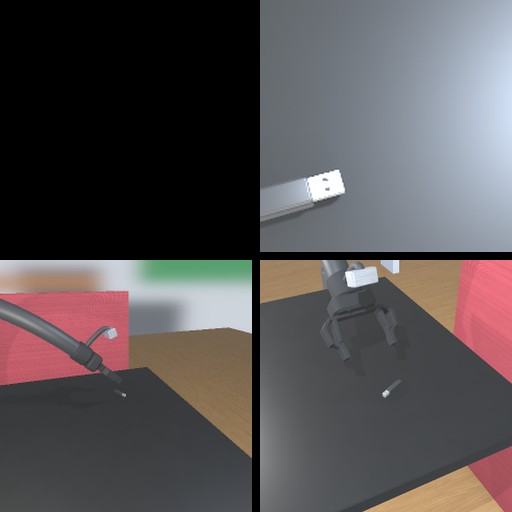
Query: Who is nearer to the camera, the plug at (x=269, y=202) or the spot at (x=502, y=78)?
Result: the plug at (x=269, y=202)
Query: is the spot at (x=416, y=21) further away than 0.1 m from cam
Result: yes
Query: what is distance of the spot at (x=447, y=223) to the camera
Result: ~0.204 m
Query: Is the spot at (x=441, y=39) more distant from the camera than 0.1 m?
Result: yes
